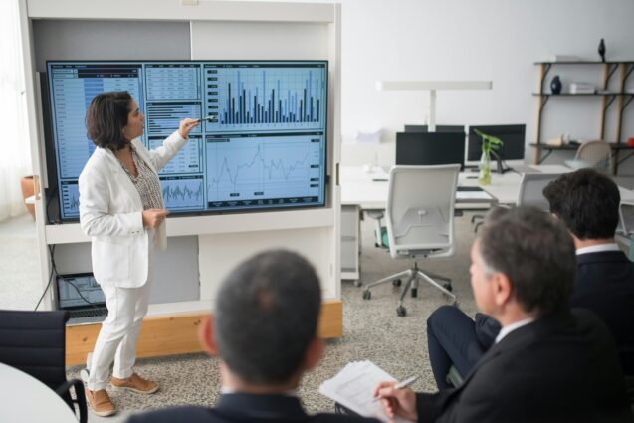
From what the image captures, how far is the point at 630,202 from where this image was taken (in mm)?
4797

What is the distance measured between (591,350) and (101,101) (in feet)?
7.71

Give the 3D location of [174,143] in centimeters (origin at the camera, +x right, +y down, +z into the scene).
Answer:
(-74, -35, 345)

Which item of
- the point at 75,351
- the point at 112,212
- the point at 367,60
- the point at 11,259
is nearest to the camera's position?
the point at 112,212

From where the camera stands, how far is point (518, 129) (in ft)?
20.4

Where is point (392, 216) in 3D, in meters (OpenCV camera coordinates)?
(0.53, 0.03, 4.59)

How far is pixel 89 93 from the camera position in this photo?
3.40 metres

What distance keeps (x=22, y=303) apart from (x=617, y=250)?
4153mm

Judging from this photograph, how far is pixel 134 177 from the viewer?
3154mm

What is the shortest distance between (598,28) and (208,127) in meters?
6.52

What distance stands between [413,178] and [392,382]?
2.71 meters

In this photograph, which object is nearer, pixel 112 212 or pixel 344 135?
pixel 112 212

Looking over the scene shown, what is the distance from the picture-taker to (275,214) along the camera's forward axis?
3.85 metres

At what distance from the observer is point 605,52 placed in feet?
27.4

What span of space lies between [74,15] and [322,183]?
5.30 ft

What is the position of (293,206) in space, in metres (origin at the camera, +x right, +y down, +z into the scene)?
(-0.14, -0.03, 3.90)

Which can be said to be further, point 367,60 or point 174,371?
point 367,60

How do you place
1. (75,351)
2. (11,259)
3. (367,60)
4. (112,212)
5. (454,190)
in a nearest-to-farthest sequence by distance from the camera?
(112,212), (75,351), (454,190), (11,259), (367,60)

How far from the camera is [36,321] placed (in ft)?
7.70

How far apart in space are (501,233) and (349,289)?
11.8ft

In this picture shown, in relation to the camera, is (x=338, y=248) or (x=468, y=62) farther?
(x=468, y=62)

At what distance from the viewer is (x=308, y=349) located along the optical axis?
1.11 metres

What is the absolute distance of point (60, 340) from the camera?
234 cm
